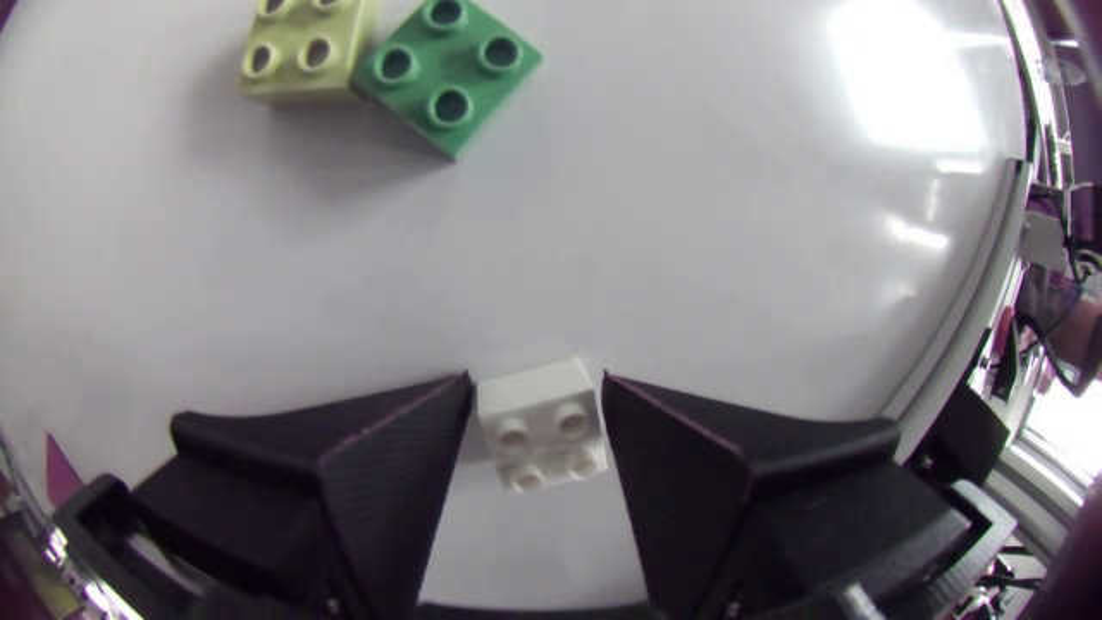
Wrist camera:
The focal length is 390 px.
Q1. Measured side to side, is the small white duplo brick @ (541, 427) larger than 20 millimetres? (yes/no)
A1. Yes.

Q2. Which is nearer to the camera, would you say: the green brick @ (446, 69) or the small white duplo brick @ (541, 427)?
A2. The green brick.

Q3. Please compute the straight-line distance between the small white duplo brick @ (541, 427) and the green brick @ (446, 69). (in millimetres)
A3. About 93 millimetres.

